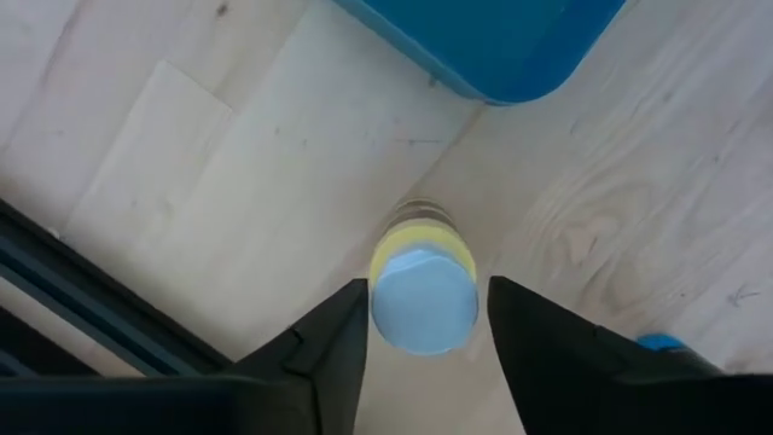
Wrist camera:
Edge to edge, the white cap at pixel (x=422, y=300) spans 2.6 cm.
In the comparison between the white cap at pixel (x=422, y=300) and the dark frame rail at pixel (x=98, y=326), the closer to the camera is the white cap.
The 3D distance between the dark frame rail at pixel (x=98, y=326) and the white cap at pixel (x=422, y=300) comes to 18.5 cm.
